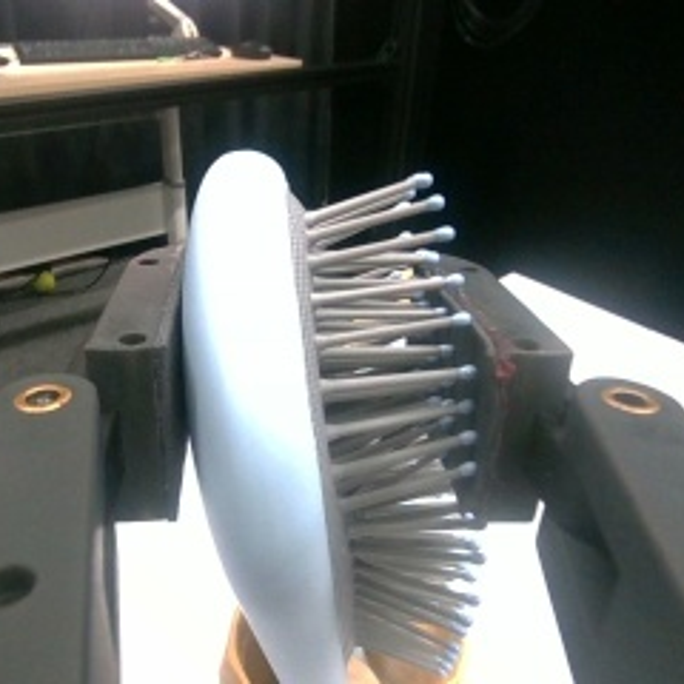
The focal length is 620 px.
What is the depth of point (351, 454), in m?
0.10
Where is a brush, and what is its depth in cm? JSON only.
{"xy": [277, 294], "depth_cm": 8.5}
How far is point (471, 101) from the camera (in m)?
1.38
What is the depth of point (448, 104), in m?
1.43
